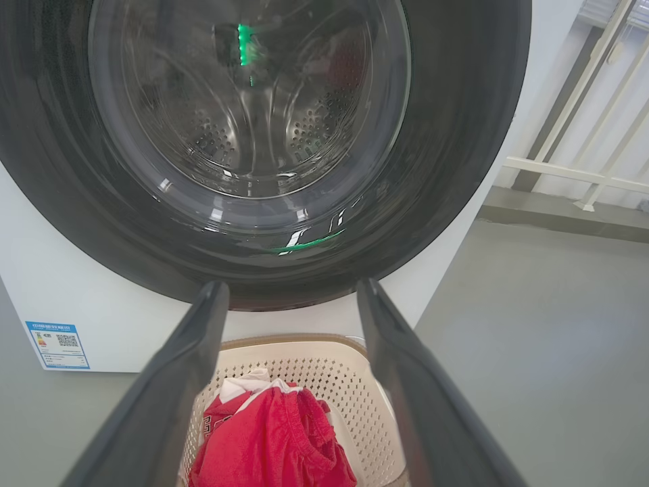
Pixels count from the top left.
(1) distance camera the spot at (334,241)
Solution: That's 15.6 in.
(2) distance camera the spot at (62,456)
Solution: That's 14.6 in.
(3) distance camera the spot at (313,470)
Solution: That's 15.4 in.
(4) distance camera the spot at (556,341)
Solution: That's 32.5 in.
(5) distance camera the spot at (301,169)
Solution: That's 15.6 in.
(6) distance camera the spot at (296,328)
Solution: That's 20.1 in.
